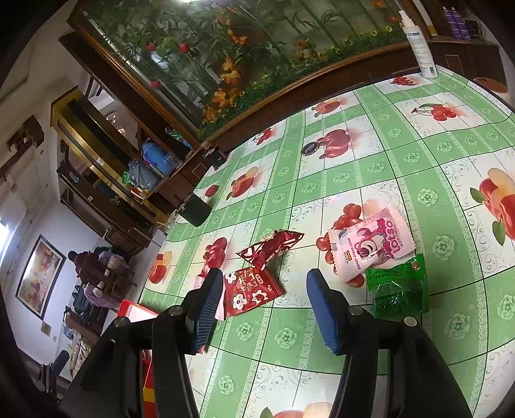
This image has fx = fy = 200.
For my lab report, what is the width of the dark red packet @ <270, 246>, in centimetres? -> 2.3 centimetres
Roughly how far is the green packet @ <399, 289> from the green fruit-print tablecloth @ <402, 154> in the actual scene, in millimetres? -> 178 millimetres
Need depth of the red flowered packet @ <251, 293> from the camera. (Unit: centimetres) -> 20.5 centimetres
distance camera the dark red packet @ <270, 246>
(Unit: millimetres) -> 210 millimetres
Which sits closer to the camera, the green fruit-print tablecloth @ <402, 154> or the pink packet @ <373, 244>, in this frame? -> The pink packet
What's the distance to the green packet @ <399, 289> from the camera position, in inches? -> 4.3 inches
